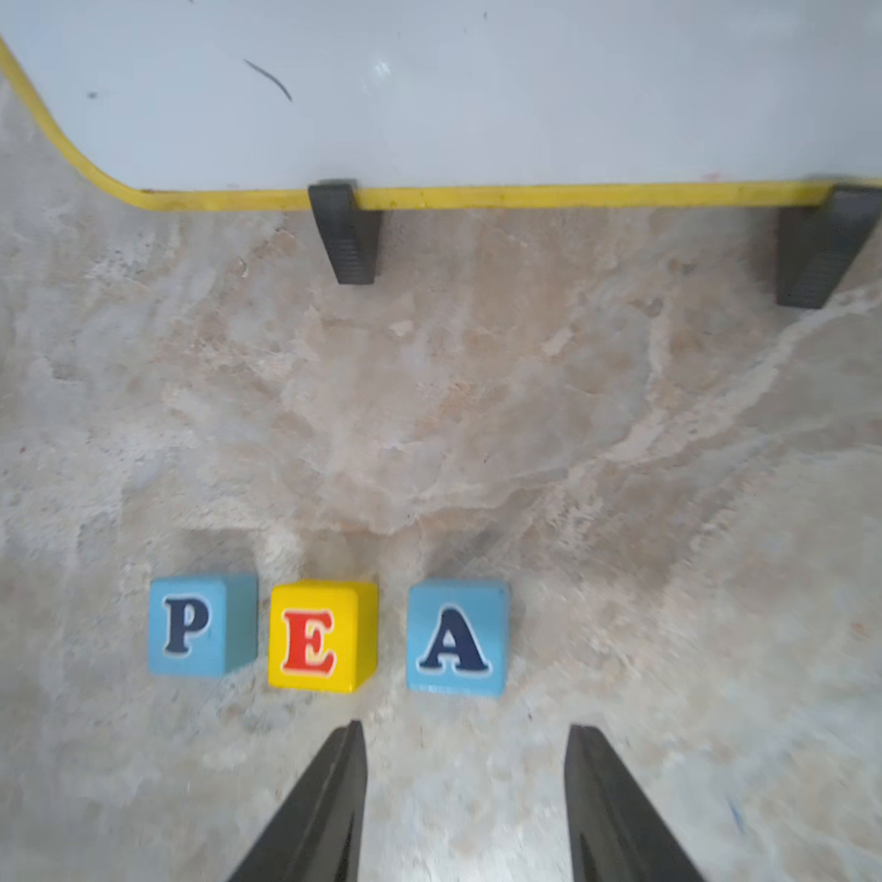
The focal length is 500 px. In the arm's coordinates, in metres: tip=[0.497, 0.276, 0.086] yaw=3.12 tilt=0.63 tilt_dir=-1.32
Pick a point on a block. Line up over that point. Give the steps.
Block: at (456, 636)
Going straight down, the gripper lands at: (502, 675)
Gap right in the picture ≈ -0.013 m
Gap up in the picture ≈ 0.010 m
Picture right, in the arm's axes = (cos(yaw), sin(yaw)) = (cos(3.12), sin(3.12)) = (-1.000, 0.022)
Picture up, in the arm's axes = (-sin(yaw), cos(yaw)) = (-0.022, -1.000)
Move = gap right × picture right + gap up × picture up = -0.013 × (-1.000, 0.022) + 0.010 × (-0.022, -1.000) = (0.013, -0.010) m
Target = tip + move = (0.497, 0.276) + (0.013, -0.010) = (0.510, 0.266) m
Distance to move = √(0.013² + (-0.010)²) = 0.016 m
Lined up to begin with (within 0.02 m)? 0.016 < 0.02, so yes
